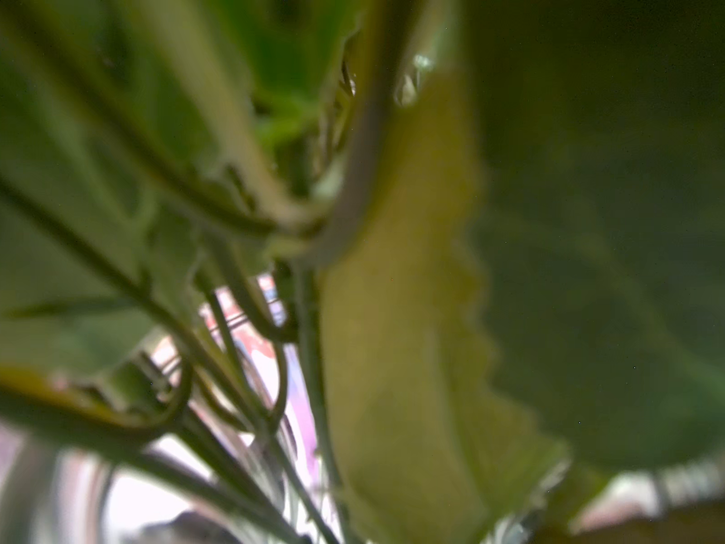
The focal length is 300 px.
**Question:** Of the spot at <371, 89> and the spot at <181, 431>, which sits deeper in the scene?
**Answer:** The spot at <181, 431>.

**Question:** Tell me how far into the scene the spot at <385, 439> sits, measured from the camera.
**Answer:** 82 mm.

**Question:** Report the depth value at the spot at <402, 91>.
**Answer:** 57 mm.

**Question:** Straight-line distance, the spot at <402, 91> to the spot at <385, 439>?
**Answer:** 78 mm.

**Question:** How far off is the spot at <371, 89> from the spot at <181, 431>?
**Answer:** 127 mm.

